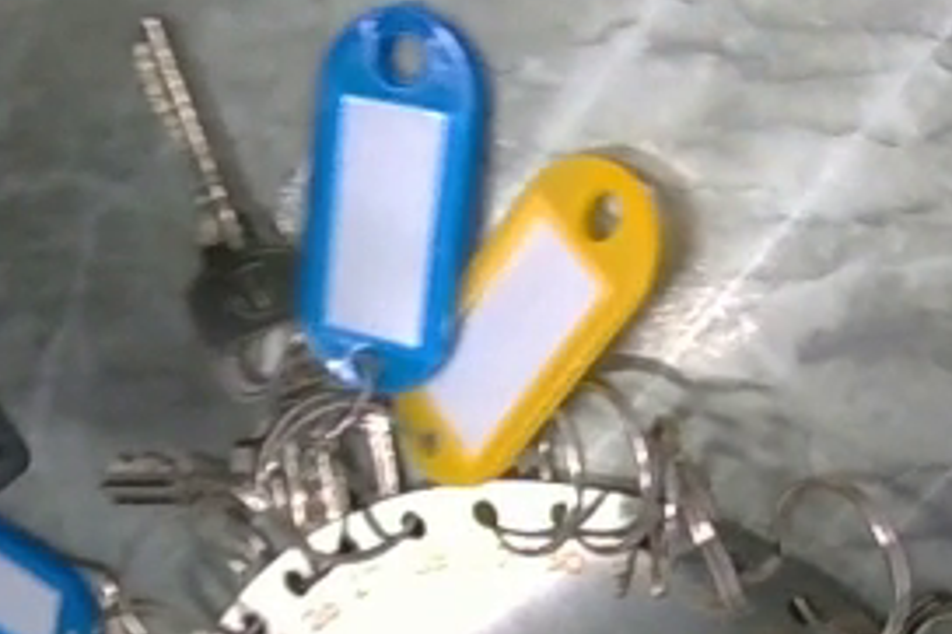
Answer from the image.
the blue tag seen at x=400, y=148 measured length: 4.9 cm.
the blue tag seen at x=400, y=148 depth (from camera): 17.2 cm.
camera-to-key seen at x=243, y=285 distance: 19.2 cm.
